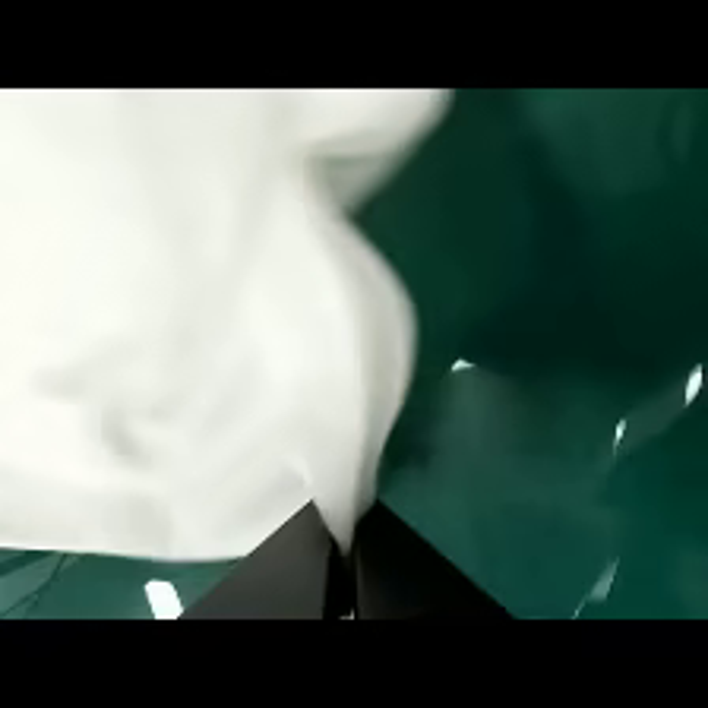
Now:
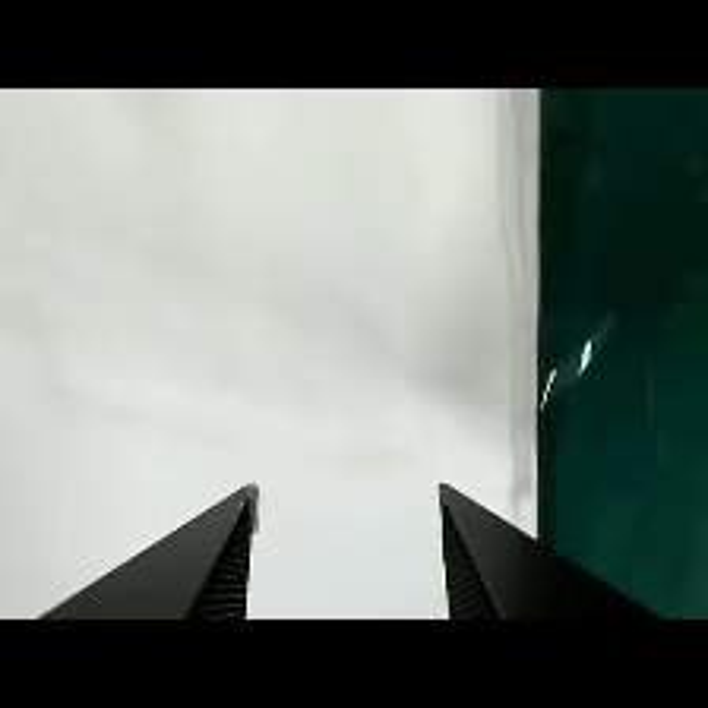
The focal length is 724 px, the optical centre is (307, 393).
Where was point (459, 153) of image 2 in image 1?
out of view
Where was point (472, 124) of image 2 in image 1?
out of view
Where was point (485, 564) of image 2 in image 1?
on the gripper
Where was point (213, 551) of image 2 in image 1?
on the gripper
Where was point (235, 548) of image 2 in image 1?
on the gripper
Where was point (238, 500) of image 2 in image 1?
on the gripper
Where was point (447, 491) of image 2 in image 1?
on the gripper
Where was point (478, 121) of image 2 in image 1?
out of view
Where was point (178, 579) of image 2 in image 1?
on the gripper
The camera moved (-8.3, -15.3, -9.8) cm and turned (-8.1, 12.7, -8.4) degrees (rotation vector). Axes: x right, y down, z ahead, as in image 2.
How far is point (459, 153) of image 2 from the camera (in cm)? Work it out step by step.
In image 1: out of view, so can't triangulate
Depth by eye ≈ 20.0 cm
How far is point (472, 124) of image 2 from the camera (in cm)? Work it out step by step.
In image 1: out of view, so can't triangulate
Depth by eye ≈ 19.6 cm
